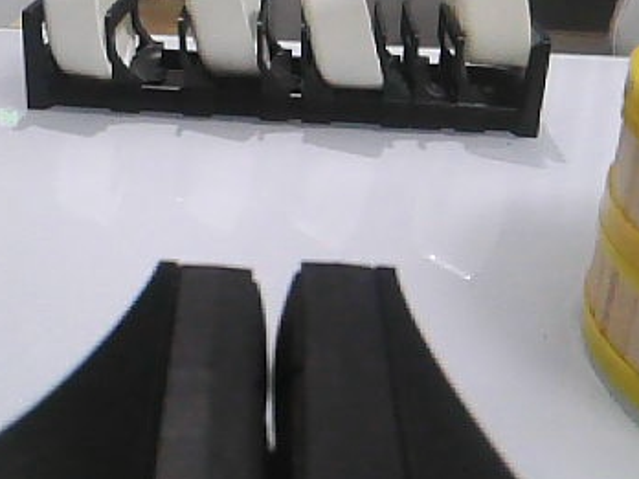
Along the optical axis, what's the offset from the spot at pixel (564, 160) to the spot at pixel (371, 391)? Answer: -580 millimetres
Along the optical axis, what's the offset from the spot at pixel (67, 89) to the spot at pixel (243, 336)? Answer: -589 millimetres
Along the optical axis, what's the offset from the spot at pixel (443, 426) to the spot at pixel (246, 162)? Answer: 543 millimetres
